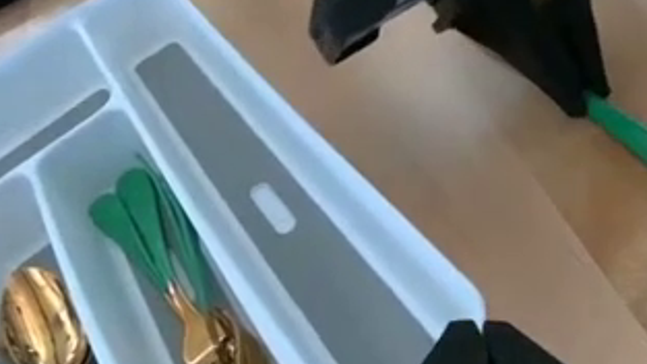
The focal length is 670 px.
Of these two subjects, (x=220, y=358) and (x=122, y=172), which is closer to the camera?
(x=220, y=358)

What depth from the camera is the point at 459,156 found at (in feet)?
1.059

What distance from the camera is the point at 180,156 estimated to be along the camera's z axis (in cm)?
39.7

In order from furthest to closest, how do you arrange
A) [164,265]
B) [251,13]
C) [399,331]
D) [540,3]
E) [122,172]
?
[251,13] > [122,172] > [164,265] > [540,3] > [399,331]

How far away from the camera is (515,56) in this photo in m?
0.312

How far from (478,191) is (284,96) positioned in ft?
0.526

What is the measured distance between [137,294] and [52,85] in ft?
0.698

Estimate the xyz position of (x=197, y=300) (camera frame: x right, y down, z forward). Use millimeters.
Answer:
(-54, 52, 302)

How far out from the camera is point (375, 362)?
259 millimetres

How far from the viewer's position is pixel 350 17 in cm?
29.1

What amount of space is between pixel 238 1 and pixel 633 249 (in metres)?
0.370

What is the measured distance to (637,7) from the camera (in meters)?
0.339

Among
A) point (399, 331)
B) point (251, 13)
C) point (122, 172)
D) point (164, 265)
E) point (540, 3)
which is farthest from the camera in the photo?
point (251, 13)

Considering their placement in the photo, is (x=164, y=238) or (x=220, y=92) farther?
(x=220, y=92)

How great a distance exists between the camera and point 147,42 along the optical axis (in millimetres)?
503

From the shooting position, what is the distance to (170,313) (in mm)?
317

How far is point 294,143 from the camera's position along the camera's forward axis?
12.46 inches

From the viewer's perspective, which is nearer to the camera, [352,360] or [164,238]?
[352,360]

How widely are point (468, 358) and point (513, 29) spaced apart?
24.5cm

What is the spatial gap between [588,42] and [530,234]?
0.092 metres

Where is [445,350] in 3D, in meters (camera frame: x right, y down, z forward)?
(0.017, 0.023, 0.090)

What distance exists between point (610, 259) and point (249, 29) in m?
0.320

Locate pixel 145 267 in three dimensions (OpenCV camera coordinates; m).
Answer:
(-0.086, 0.043, 0.347)
